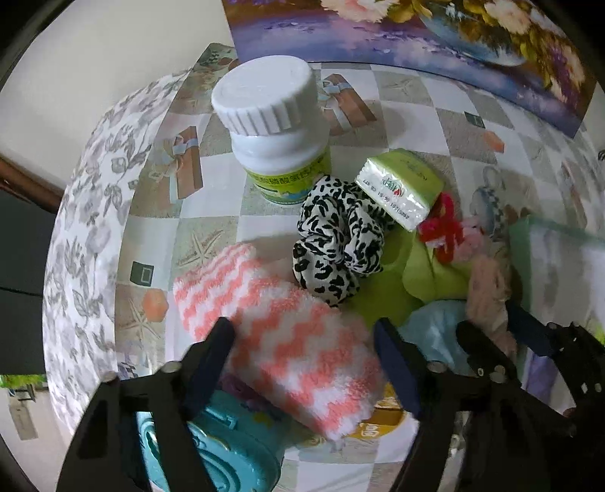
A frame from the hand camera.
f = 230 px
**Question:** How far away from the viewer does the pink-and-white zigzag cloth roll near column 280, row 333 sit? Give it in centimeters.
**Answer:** 10.4 centimeters

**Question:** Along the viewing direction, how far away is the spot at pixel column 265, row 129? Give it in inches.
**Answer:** 3.6 inches

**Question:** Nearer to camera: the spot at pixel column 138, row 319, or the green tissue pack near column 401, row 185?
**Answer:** The green tissue pack near column 401, row 185

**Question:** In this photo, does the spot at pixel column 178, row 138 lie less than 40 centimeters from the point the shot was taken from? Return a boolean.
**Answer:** True

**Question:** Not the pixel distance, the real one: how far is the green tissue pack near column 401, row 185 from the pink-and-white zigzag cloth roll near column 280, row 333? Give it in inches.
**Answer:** 3.9 inches

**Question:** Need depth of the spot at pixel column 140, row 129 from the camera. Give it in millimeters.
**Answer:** 240 millimeters

